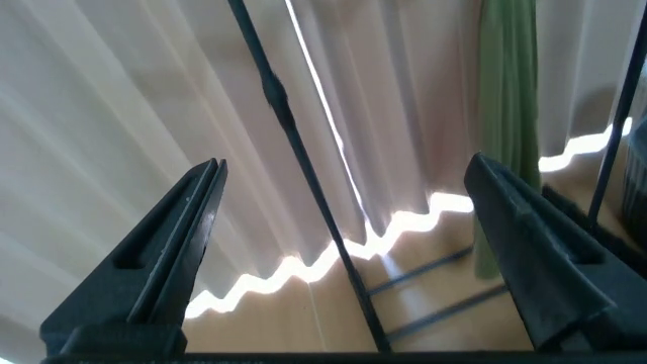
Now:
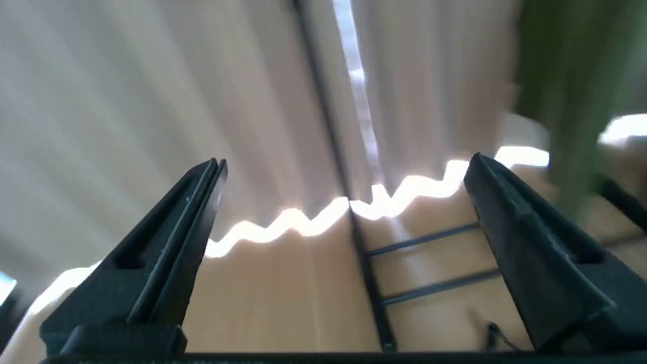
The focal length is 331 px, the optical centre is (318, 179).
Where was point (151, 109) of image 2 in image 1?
[158, 194]
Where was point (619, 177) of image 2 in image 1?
[574, 197]
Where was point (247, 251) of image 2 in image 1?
[254, 303]
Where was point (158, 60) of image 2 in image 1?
[162, 154]
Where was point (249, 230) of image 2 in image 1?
[253, 282]
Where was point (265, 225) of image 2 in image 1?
[267, 277]
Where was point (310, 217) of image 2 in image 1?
[309, 263]
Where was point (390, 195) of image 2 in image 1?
[380, 234]
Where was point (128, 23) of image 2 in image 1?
[135, 129]
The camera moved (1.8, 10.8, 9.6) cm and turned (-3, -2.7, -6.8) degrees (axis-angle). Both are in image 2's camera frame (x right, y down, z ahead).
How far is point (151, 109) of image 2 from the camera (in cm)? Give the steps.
Same point in image 1: (158, 194)
Lens distortion: small
Corrected for the turn = (158, 194) rotated by (3, 2.7, 6.8) degrees = (177, 159)
Disparity in y = 159 - 109 = 50 px
Pixels from centre = 159 - 179 = -20 px
Depth = (focal length * move down - pixels from centre * move ahead) / disparity = (331 * 10.8 - (-20) * 9.6) / 50 = (3574.8 - (-192)) / 50 = 3766.8 / 50 = 75.3 cm
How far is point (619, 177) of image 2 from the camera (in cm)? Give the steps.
Same point in image 1: (574, 197)
Lens distortion: small
Corrected for the turn = (574, 197) rotated by (3, 2.7, 6.8) degrees = (596, 212)
Disparity in y = 212 - 177 = 35 px
Pixels from centre = 212 - 179 = 33 px
Depth = (focal length * move down - pixels from centre * move ahead) / disparity = (331 * 10.8 - 33 * 9.6) / 35 = (3574.8 - 316.8) / 35 = 3258 / 35 = 93.1 cm
